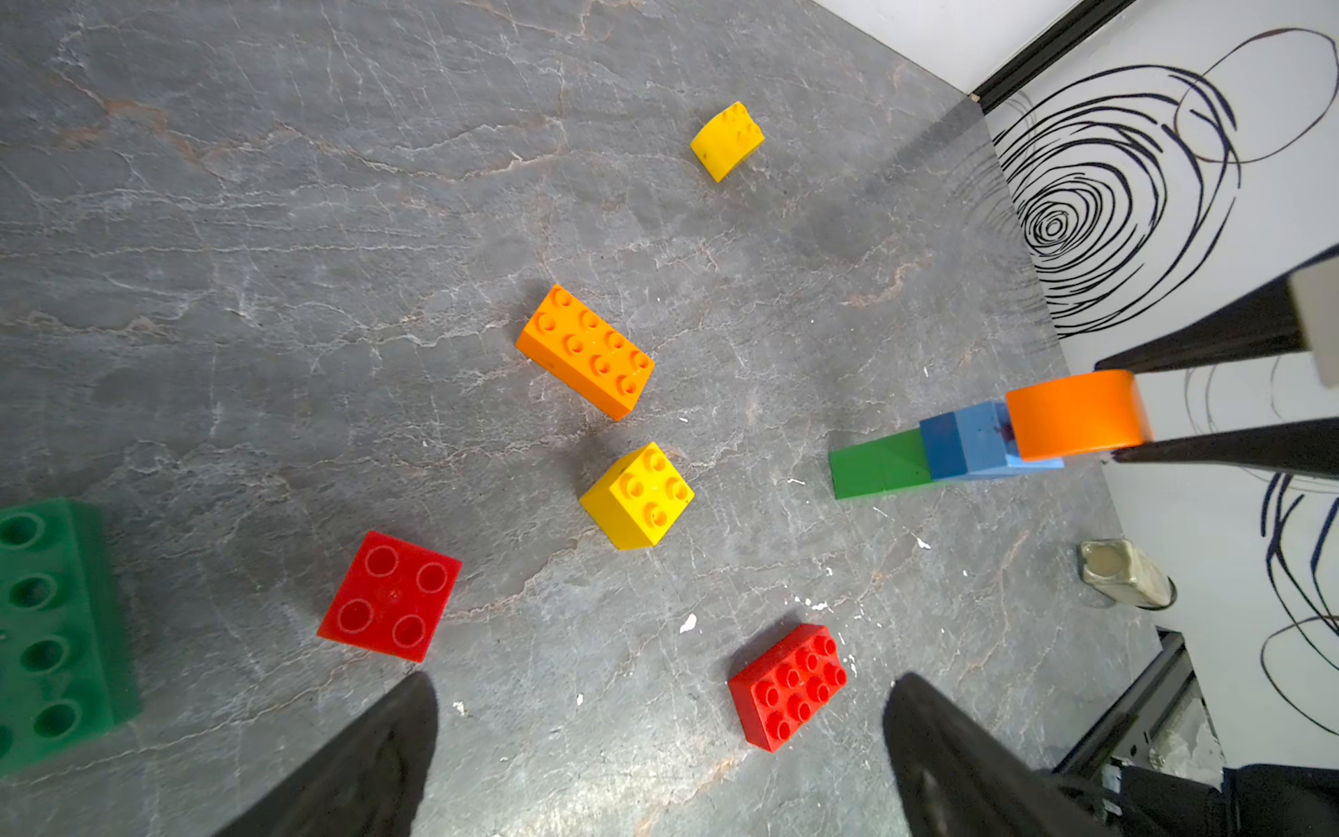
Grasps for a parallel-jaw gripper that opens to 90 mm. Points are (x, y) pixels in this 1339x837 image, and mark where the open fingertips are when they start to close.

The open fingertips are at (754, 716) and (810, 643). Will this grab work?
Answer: No

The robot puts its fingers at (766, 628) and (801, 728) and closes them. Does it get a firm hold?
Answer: Yes

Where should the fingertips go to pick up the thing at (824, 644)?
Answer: [[771, 600], [799, 762]]

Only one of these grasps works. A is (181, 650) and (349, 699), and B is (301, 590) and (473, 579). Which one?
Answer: B

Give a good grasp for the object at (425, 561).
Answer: [[313, 569], [464, 614]]

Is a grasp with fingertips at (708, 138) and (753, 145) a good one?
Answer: No

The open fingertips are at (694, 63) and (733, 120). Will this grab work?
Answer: No

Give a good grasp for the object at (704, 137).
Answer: [[702, 114], [748, 177]]

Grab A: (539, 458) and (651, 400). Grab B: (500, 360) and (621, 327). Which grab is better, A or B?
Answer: B

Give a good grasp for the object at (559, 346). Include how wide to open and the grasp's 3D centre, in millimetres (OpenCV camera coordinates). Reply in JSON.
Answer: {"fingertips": [[543, 419], [605, 296]], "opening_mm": 78, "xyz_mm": [-45, -34, 242]}

